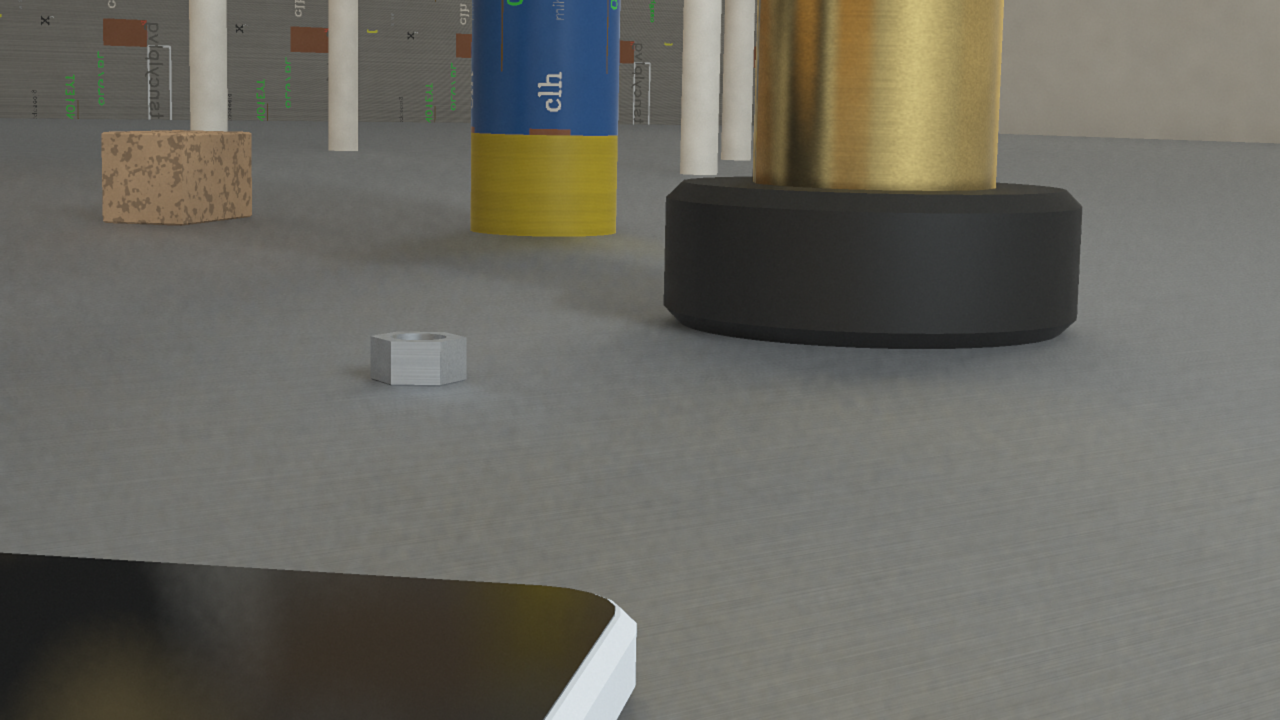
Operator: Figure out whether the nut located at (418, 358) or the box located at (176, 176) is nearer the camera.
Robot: the nut
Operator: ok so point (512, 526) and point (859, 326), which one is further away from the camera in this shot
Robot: point (859, 326)
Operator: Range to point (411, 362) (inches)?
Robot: approximately 14.5 in
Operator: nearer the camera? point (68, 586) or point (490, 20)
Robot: point (68, 586)
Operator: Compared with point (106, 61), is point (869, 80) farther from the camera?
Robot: no
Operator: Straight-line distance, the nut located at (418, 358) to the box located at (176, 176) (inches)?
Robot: approximately 17.8 in
